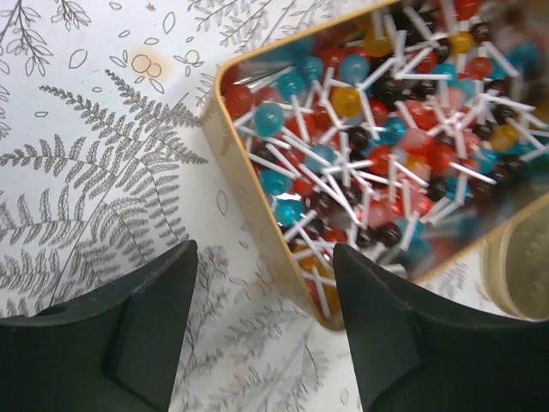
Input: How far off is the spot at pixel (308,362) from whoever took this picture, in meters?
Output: roughly 0.186 m
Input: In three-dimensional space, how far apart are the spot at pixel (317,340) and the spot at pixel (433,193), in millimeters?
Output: roughly 104 mm
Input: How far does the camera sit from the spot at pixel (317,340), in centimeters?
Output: roughly 18.8 cm
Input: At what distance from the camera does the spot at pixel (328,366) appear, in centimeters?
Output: roughly 19.0 cm
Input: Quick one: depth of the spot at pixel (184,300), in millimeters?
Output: roughly 130 mm
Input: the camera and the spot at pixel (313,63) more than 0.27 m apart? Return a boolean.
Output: false
